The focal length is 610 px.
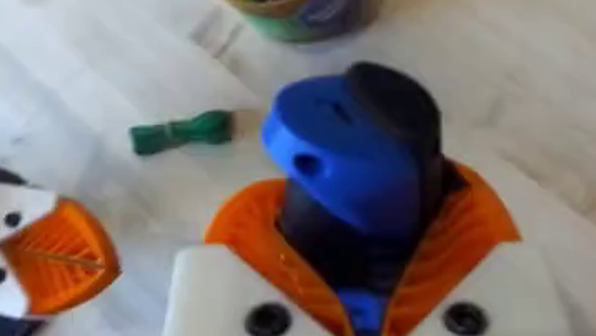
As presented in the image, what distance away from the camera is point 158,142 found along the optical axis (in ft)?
2.022

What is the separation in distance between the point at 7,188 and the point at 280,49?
0.988 feet

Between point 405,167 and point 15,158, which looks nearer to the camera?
point 405,167

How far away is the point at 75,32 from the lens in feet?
2.331

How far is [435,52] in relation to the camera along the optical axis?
58.1 centimetres

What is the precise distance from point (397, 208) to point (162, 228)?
1.539ft

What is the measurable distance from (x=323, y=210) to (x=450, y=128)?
0.414 metres

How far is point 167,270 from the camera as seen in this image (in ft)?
1.898

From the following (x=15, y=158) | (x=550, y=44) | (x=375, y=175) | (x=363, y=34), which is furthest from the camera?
(x=15, y=158)

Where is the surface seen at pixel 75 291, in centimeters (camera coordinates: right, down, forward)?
(-13.8, 7.8, 39.8)

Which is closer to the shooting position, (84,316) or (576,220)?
(576,220)

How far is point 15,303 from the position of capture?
401 millimetres

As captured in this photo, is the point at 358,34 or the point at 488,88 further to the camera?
the point at 358,34

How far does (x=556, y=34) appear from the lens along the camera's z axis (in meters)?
0.552

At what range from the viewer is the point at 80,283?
40.0 centimetres

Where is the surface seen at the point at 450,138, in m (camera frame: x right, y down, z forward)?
(0.139, -0.027, 0.546)

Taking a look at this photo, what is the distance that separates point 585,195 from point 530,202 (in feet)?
0.150

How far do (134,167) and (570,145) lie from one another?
41.8cm

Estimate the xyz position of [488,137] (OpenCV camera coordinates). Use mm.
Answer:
(173, -28, 537)

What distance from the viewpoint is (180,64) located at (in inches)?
25.89

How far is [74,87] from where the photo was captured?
26.98 inches

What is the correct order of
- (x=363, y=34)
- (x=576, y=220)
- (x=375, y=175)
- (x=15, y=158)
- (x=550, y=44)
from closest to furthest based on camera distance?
1. (x=375, y=175)
2. (x=576, y=220)
3. (x=550, y=44)
4. (x=363, y=34)
5. (x=15, y=158)

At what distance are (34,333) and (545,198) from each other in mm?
483
